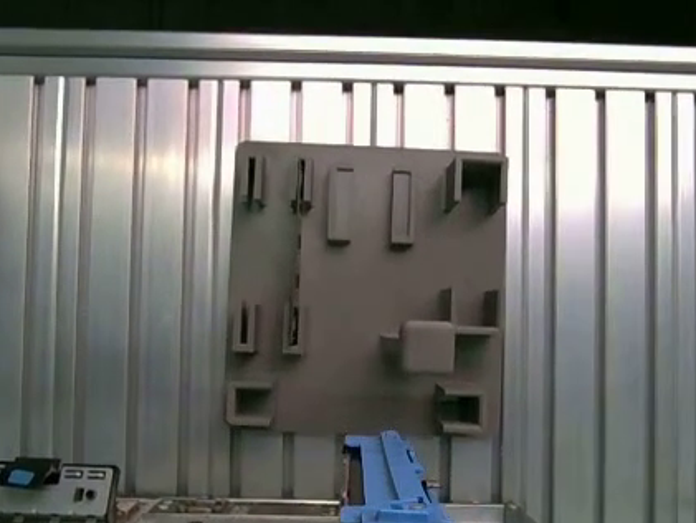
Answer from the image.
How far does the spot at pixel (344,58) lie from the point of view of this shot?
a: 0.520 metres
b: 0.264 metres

a

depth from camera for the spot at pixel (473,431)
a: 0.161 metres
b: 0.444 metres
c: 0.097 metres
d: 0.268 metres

b

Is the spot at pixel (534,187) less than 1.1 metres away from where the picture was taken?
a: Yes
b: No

a

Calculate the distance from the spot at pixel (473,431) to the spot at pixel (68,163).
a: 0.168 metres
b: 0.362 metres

b

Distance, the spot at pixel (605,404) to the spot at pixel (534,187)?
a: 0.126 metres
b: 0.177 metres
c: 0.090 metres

b

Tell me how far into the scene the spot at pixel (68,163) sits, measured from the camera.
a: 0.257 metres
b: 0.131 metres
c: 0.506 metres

c

